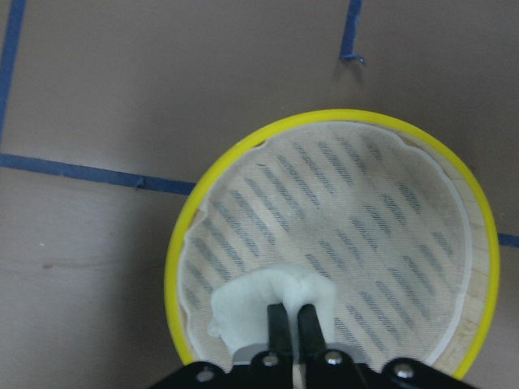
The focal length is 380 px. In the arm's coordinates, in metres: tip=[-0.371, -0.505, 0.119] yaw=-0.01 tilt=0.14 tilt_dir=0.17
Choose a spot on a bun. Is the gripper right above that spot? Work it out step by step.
Bun: pixel (242, 311)
Going straight down, the gripper lands at: (262, 272)
Error right in the image: about -0.019 m
Error up in the image: about 0.003 m
Image right, in the arm's axes = (cos(yaw), sin(yaw)) = (cos(-0.01), sin(-0.01)) = (1.000, -0.010)
Image up, in the arm's axes = (-sin(yaw), cos(yaw)) = (0.010, 1.000)
Move = error right * image right + error up * image up = -0.019 * (1.000, -0.010) + 0.003 * (0.010, 1.000) = (-0.019, 0.003) m
Goal = tip + move = (-0.371, -0.505) + (-0.019, 0.003) = (-0.390, -0.502) m
Distance to move = sqrt((-0.019)^2 + 0.003^2) = 0.019 m
Lined up (within 0.02 m)? 0.019 < 0.02, so yes
